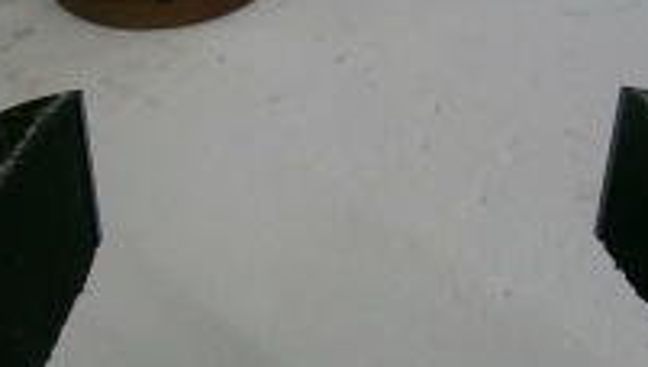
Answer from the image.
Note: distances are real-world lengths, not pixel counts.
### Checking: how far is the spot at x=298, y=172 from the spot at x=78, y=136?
about 11.5 cm

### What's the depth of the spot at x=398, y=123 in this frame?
about 23.6 cm

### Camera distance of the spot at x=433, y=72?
about 25.4 cm

